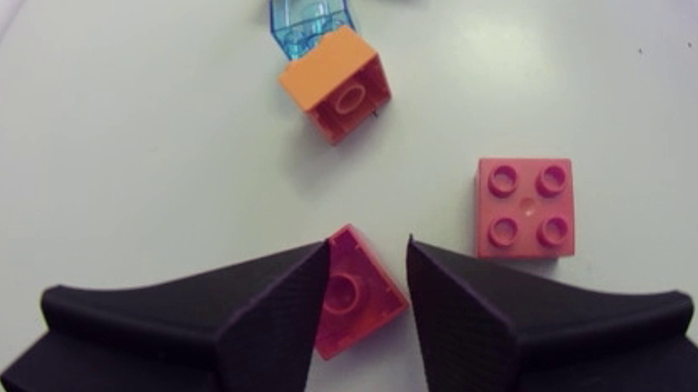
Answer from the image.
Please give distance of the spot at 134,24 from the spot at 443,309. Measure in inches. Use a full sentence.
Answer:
The Euclidean distance from the spot at 134,24 to the spot at 443,309 measures 10 in.
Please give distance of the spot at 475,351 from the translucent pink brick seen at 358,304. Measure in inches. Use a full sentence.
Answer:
The Euclidean distance from the spot at 475,351 to the translucent pink brick seen at 358,304 measures 2 in.
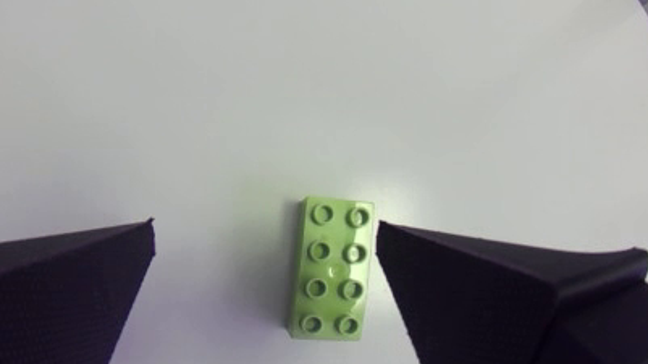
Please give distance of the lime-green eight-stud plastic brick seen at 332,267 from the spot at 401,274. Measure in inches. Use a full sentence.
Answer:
The Euclidean distance from the lime-green eight-stud plastic brick seen at 332,267 to the spot at 401,274 measures 2 in.
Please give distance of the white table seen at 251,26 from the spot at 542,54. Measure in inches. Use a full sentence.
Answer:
The Euclidean distance from the white table seen at 251,26 to the spot at 542,54 measures 9 in.
